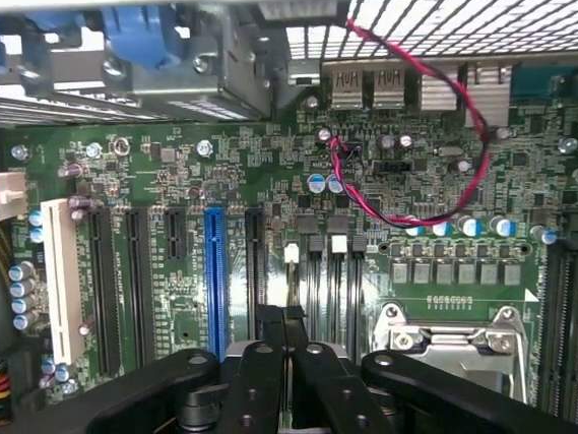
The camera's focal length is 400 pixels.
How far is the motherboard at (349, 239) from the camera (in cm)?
20.3
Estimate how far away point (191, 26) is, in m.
0.086
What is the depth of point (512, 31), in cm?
11.8
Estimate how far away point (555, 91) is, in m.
0.180
